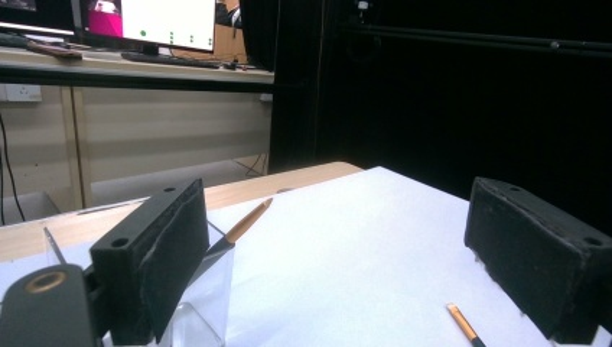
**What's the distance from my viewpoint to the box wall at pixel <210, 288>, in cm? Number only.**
20

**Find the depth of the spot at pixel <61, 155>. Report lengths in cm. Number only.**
122

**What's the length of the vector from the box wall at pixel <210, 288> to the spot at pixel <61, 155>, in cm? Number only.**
137

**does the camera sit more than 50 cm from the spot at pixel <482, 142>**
yes

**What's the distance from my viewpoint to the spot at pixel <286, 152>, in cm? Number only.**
160

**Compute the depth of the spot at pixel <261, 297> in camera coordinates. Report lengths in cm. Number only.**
28

